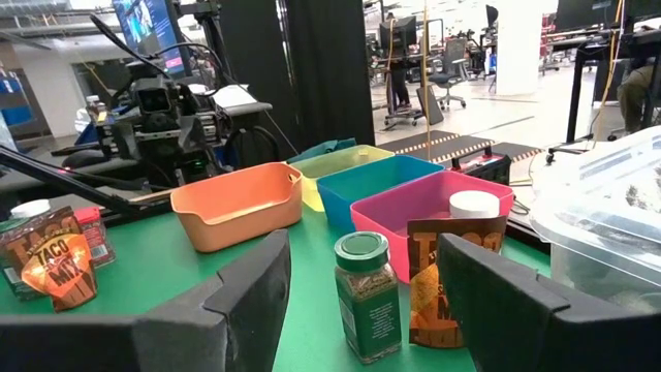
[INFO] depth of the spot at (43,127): 407 centimeters
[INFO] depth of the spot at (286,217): 55 centimeters
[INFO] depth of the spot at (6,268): 42 centimeters
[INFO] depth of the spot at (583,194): 18 centimeters
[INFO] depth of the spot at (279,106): 240 centimeters
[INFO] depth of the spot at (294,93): 240 centimeters
